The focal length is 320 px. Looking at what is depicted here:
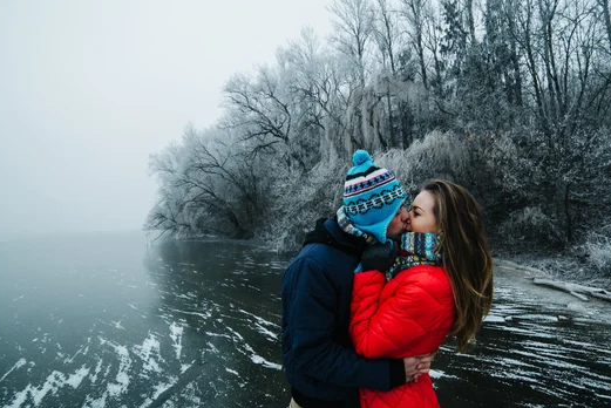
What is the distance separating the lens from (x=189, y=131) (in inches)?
1171

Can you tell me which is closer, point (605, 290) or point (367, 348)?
point (367, 348)

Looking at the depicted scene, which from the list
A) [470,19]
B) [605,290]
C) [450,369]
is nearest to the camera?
[450,369]

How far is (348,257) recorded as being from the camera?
4.70 ft

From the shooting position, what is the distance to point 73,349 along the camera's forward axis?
22.5 feet

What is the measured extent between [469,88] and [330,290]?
48.9 ft

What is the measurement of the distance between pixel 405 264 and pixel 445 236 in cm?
24

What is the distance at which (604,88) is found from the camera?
13.6 metres

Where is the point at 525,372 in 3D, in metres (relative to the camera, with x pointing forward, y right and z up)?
(4.00, 2.80, -2.13)

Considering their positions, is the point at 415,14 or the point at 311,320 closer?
the point at 311,320

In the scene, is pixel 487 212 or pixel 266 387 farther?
pixel 487 212

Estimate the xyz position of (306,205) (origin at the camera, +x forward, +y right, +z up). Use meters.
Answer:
(15.35, 0.07, -0.07)

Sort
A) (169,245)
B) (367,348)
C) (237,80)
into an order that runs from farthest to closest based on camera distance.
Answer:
(169,245), (237,80), (367,348)

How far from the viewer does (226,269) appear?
14.3 meters

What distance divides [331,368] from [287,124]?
2207cm

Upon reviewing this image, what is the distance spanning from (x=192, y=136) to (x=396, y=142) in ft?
68.3

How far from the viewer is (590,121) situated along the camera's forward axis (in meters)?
12.0

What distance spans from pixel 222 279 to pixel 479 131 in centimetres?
1123

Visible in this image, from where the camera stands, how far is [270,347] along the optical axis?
5912 mm

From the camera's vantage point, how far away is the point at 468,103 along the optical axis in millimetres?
12779

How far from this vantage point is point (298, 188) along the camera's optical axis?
1638 cm

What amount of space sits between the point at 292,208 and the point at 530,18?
1458 cm

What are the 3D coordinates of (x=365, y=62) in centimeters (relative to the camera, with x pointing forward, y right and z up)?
(2078, 396, 935)
